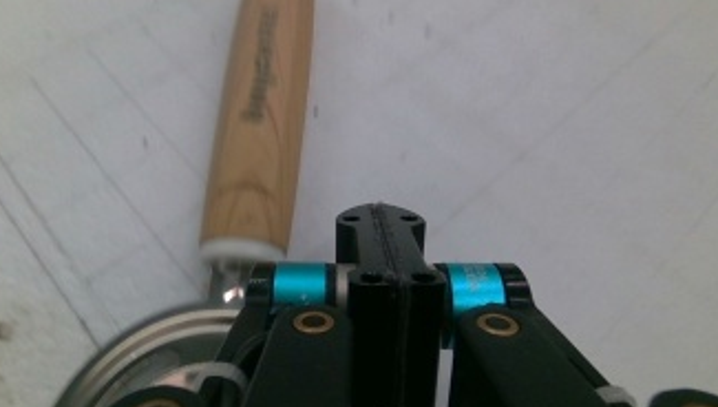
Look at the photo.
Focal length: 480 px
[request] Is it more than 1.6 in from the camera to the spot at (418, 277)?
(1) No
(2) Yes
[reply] 2
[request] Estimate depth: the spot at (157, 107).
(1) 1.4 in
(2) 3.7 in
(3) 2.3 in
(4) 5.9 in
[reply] 4
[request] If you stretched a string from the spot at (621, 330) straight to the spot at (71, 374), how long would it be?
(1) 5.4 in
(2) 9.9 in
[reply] 1
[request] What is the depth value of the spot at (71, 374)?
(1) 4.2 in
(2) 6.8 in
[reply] 1
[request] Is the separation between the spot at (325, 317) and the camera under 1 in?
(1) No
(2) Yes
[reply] 1
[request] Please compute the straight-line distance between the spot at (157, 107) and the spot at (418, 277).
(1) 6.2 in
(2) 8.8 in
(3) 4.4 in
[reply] 3
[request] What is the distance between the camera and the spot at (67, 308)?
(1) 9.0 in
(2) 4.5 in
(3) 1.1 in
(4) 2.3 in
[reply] 2
